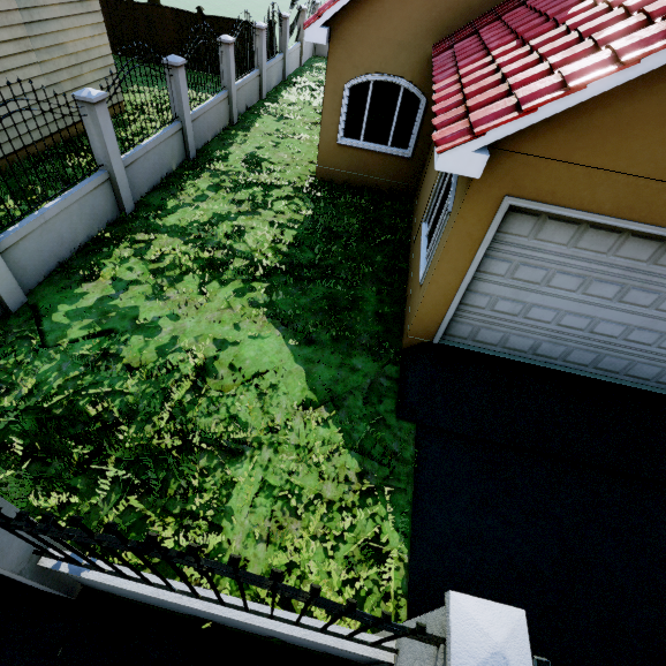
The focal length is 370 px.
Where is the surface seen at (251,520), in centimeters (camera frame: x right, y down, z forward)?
(-99, 227, 438)

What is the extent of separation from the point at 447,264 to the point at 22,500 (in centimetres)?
607

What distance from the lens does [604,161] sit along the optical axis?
4.05 m

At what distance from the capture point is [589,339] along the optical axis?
19.0 feet

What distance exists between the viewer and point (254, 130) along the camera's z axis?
1288 cm

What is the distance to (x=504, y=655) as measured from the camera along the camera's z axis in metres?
1.86

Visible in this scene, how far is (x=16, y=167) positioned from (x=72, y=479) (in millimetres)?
8807

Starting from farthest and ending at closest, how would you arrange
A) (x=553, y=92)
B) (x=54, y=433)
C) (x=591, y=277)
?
(x=591, y=277) > (x=54, y=433) > (x=553, y=92)

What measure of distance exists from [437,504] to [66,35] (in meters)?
14.1

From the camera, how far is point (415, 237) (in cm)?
834

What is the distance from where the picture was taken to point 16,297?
5966 mm

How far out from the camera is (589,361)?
6.10 metres

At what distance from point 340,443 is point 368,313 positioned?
2.78 meters

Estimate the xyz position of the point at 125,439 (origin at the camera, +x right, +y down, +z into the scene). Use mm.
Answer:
(-2741, 1402, 4712)

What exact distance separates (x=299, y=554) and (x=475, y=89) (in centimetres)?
592

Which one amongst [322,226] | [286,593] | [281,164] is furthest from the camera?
[281,164]

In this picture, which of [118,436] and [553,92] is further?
[118,436]

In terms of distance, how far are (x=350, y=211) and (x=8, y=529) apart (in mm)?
8977

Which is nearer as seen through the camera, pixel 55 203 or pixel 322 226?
pixel 55 203

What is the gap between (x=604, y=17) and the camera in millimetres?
4062

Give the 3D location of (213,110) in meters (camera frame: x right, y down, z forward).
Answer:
(-3.75, -6.95, 11.62)

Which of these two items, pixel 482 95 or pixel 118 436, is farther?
pixel 118 436

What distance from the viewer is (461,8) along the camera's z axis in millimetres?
7895
